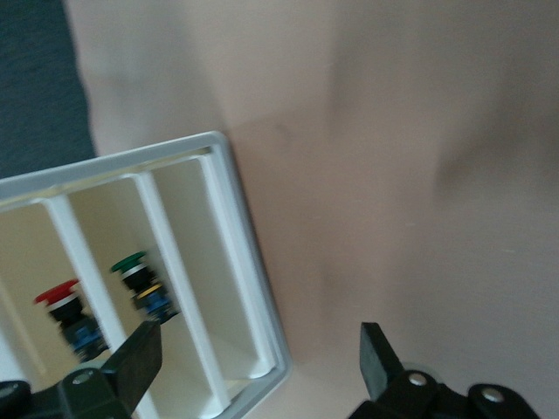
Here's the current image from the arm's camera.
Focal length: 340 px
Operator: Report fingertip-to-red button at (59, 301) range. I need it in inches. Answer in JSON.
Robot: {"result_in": 9.9}
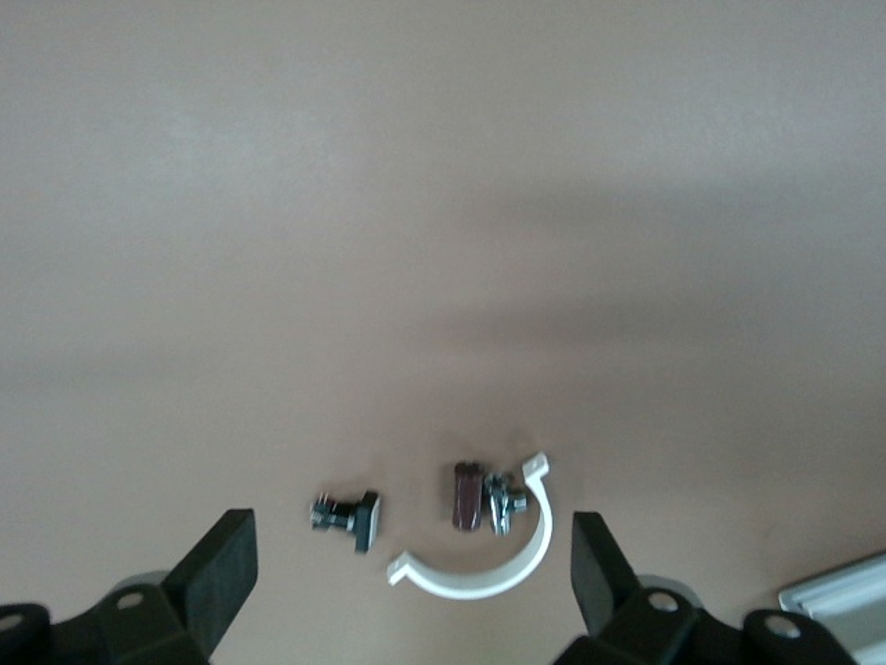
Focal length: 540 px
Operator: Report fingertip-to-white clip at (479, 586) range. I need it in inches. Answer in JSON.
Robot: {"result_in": 17.0}
